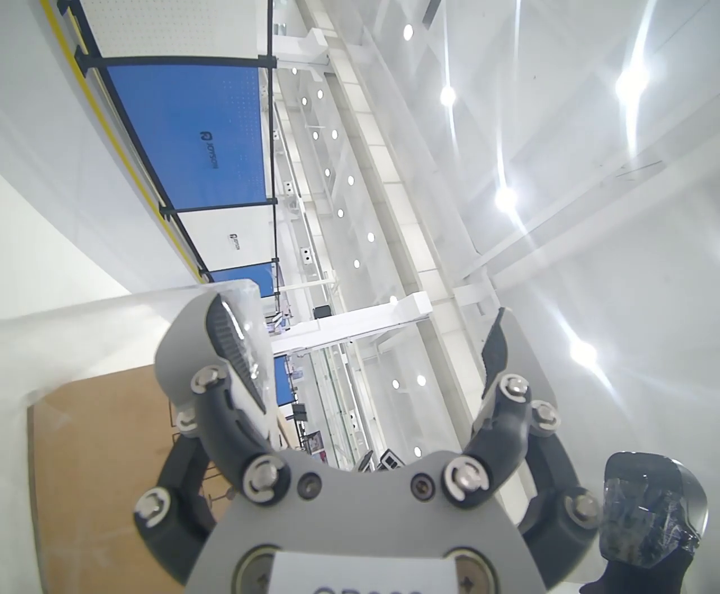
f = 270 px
Question: What's the z-distance of the point at (490, 463) from the camera? In m, please. Just the number.
Answer: 0.06

Question: Which is closer to the camera if you compare the point at (458, 365) and the point at (192, 480)?
Answer: point at (192, 480)

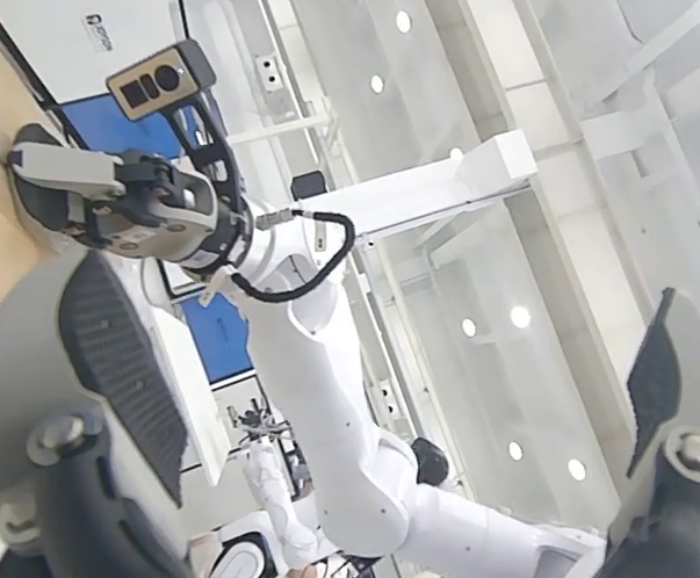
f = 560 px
Question: What's the z-distance of the point at (127, 492) from the camera? In m, please. Just the number.
Answer: 0.08

Question: Which is closer to the camera if you compare the point at (675, 312) and the point at (278, 271)?
Answer: point at (675, 312)

